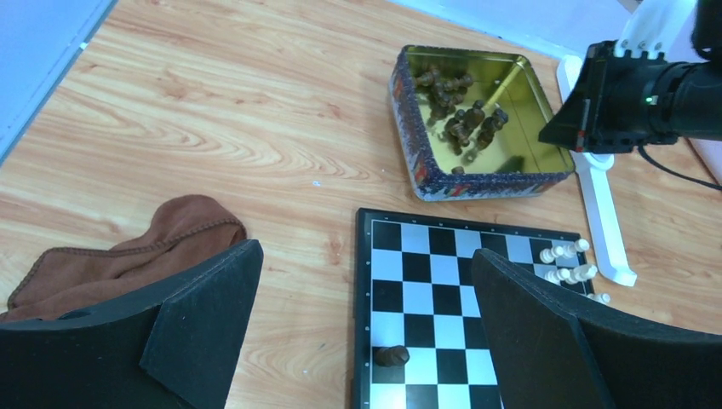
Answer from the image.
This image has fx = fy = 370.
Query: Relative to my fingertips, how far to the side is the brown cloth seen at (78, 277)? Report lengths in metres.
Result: It's 0.24 m left.
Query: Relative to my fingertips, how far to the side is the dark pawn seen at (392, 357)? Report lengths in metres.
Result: It's 0.02 m right.
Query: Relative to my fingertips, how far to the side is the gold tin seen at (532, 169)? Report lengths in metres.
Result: It's 0.19 m right.
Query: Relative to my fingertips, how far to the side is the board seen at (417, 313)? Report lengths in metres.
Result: It's 0.05 m right.
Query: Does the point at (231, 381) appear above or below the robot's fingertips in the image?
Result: The point at (231, 381) appears below the robot's fingertips in the image.
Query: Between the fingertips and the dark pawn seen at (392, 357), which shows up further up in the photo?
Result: In the photo, the fingertips appear further up.
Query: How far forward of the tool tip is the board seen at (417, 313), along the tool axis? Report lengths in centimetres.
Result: 7 cm along the approach axis.
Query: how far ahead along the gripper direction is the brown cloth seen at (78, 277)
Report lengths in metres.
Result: Roughly 0.07 m.
